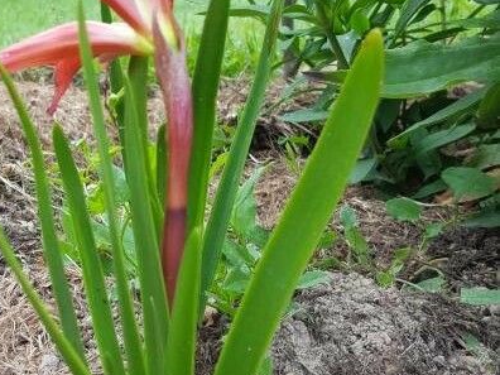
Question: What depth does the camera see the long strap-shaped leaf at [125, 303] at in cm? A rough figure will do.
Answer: 63

